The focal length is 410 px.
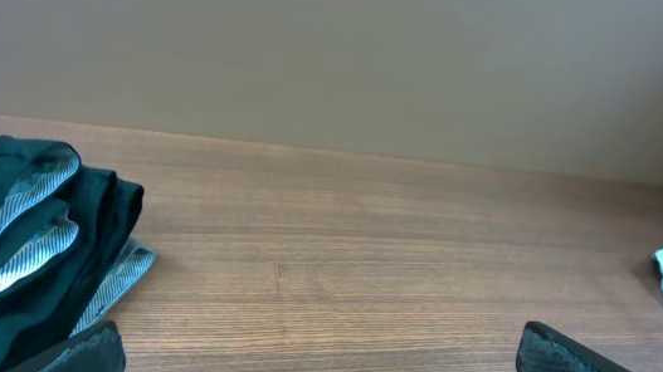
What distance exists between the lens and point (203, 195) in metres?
0.457

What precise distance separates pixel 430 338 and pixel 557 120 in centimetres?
52.9

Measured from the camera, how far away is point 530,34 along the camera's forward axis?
0.607 metres

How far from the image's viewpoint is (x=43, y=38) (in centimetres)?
48.8

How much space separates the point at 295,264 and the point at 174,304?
0.116 m

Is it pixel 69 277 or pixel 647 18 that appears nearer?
pixel 69 277

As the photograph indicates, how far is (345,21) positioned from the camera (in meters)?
0.548

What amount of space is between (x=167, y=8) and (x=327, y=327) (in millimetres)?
423

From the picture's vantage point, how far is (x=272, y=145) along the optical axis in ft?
2.011

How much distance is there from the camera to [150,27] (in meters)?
0.505

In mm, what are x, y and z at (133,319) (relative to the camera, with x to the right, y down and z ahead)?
(-145, 98, 292)

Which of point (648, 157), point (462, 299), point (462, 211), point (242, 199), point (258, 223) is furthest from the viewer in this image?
point (648, 157)

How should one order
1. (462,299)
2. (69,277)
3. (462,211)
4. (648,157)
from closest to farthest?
(69,277), (462,299), (462,211), (648,157)

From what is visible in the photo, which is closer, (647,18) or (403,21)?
(403,21)

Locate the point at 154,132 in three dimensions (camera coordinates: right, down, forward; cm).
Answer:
(-24.8, -7.5, 56.8)

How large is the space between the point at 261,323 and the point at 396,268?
160 millimetres

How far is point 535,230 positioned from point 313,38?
1.295 feet

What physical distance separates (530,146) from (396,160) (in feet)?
0.825

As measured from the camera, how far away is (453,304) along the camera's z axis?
383 millimetres

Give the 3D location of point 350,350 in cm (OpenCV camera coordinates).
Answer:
(1.4, 12.7, 31.1)

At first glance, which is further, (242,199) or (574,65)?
(574,65)

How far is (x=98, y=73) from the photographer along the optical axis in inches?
20.49

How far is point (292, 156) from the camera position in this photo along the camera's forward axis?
0.593 meters
